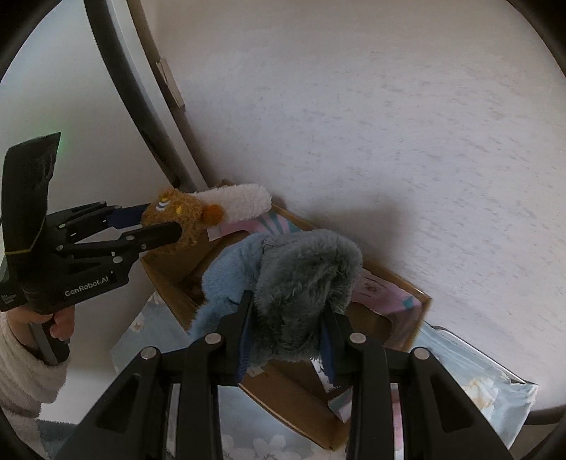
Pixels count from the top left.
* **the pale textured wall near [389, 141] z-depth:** 0.123 meters
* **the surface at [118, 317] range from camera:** 0.295 meters
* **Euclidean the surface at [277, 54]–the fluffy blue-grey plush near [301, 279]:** 0.157 meters
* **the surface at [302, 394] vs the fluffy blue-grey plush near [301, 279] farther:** the surface at [302, 394]
